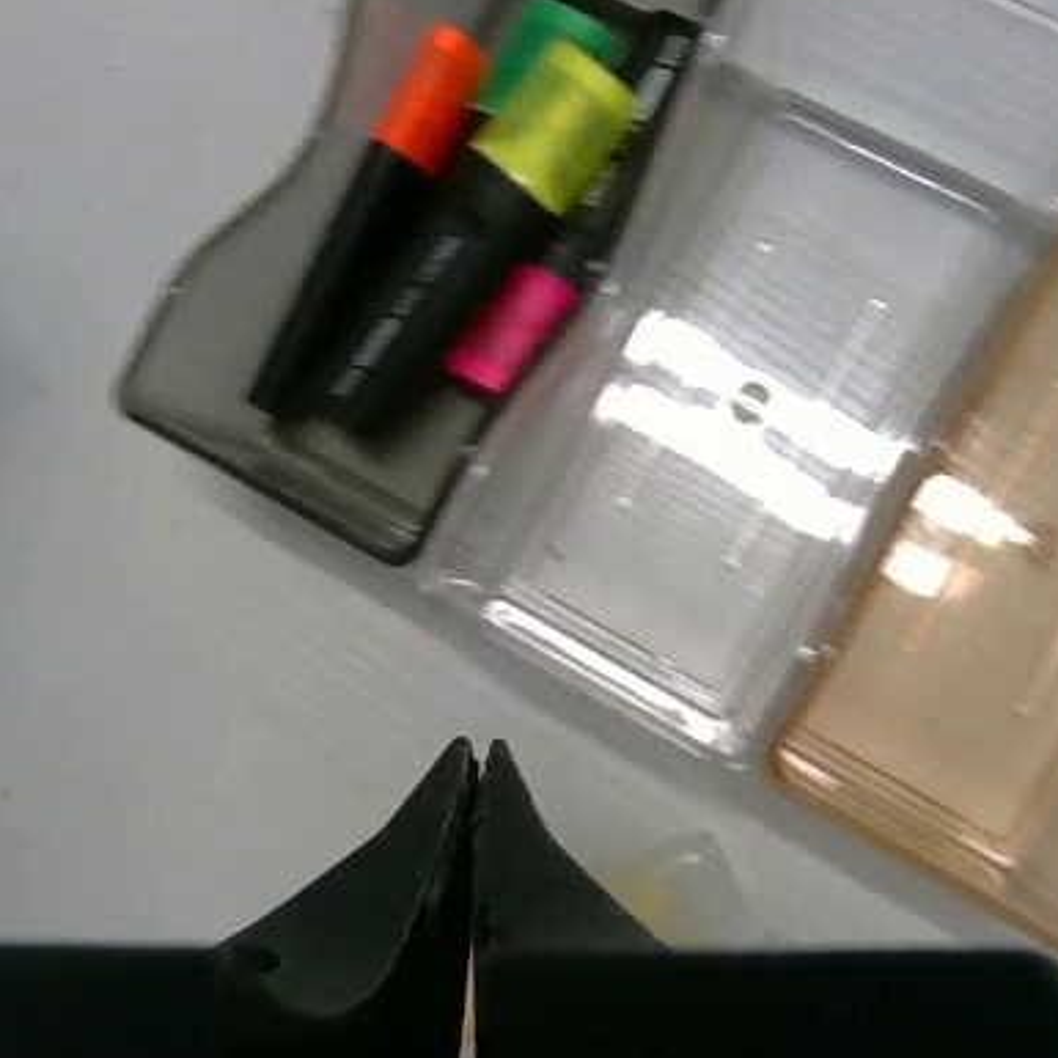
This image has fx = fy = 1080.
The orange cap at pixel [421, 127] — how long is it? Roughly is fine.
3 centimetres
Camera-to-pink cap at pixel [496, 339] range?
[a] 7 centimetres
[b] 53 centimetres
[c] 27 centimetres
[d] 14 centimetres
c
Find the distance between the orange cap at pixel [421, 127] and the camera.
[a] 13 centimetres
[b] 7 centimetres
[c] 26 centimetres
[d] 3 centimetres
c
